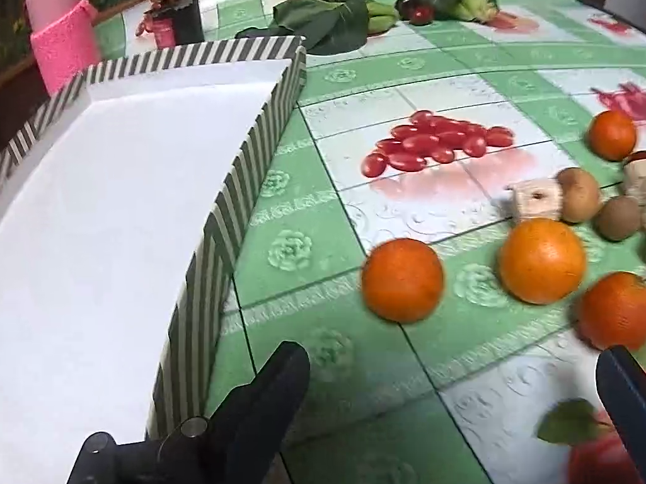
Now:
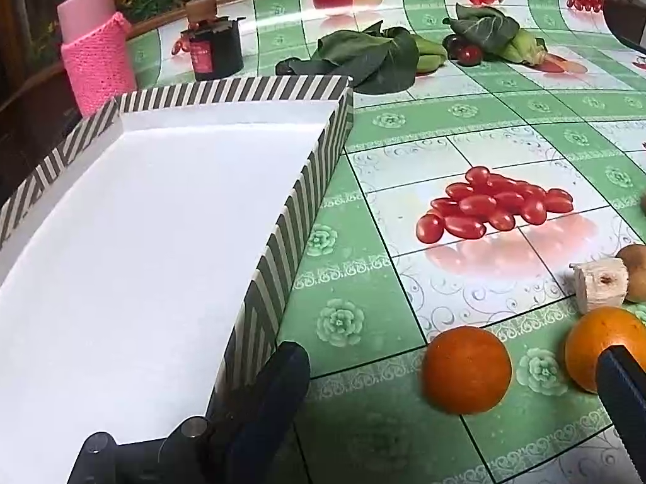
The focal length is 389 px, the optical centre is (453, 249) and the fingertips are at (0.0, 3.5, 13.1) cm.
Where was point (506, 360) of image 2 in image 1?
[444, 275]
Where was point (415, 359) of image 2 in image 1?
[358, 276]
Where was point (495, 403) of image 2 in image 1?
[434, 313]
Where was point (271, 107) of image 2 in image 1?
[229, 68]
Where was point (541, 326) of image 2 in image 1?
[479, 245]
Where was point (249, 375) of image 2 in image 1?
[208, 300]
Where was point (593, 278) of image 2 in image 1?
[525, 195]
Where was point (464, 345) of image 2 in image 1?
[405, 262]
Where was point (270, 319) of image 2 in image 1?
[228, 250]
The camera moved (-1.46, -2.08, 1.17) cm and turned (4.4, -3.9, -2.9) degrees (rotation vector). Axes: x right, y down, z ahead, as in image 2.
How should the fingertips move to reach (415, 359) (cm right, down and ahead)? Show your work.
In image 1: (358, 276)
Lens distortion: small
Without the rotation = (358, 276) rotated by (-4.4, 3.9, 2.9) degrees = (383, 301)
Disparity in y = 301 - 359 = -58 px
Pixels from centre = 301 - 249 = 52 px
Depth = (focal length * move down - pixels from centre * move ahead) / disparity = (389 * (-2.08) - 52 * 1.17) / (-58) = (-809.12 - 60.84) / (-58) = -869.96 / (-58) = 15.0 cm
Right of the camera: about -1.5 cm
Down from the camera: about 4.4 cm
Offset = (right, down, depth) - fingertips = (-1.5, 4.4, 15.0) - (0.0, 3.5, 13.1) = (-1.5, 0.9, 1.9) cm
Between the fingers? no
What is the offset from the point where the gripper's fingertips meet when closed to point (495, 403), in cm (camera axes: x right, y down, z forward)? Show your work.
In image 1: (434, 313)
Lens distortion: too large to triangulate
Depth: about 12.6 cm
Right of the camera: about 1.5 cm
Down from the camera: about 5.3 cm
Offset = (right, down, depth) - fingertips = (1.5, 5.3, 12.6) - (0.0, 3.5, 13.1) = (1.5, 1.8, -0.5) cm
Between the fingers? maybe
